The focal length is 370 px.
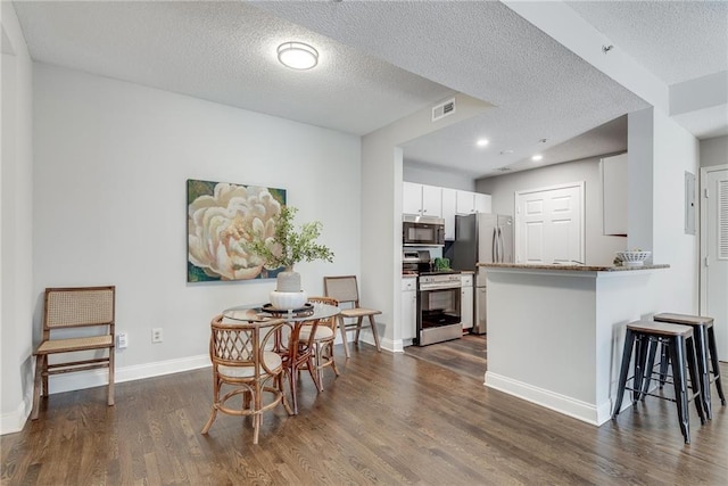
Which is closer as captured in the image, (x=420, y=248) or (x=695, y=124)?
(x=695, y=124)

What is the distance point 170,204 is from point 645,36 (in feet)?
13.9

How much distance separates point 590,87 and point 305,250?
2576 mm

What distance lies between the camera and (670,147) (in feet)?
11.3

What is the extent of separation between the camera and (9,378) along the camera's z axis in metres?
2.39

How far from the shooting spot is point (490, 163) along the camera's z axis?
5309mm

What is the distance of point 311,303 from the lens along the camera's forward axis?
137 inches

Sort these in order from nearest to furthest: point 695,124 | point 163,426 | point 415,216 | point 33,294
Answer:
point 163,426 < point 33,294 < point 695,124 < point 415,216

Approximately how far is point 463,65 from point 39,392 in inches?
149

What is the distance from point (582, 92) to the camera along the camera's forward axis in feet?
9.65

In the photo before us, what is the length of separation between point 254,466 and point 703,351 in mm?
3215

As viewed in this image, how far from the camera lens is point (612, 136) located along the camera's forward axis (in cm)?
427

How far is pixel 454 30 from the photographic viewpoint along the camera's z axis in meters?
2.20

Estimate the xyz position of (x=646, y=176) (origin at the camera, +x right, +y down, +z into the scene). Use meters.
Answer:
(2.41, -0.56, 3.13)

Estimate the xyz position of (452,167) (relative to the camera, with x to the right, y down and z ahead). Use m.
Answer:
(1.36, -1.15, 5.65)

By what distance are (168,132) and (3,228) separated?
5.31ft

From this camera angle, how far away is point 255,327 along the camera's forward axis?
2.25 metres

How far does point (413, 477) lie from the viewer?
195 cm

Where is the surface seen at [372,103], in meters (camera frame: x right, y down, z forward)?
(0.09, -1.47, 3.85)

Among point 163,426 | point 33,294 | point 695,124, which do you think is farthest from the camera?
point 695,124

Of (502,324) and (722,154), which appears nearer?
(502,324)

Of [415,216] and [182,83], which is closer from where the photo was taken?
[182,83]

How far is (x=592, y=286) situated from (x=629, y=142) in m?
1.58
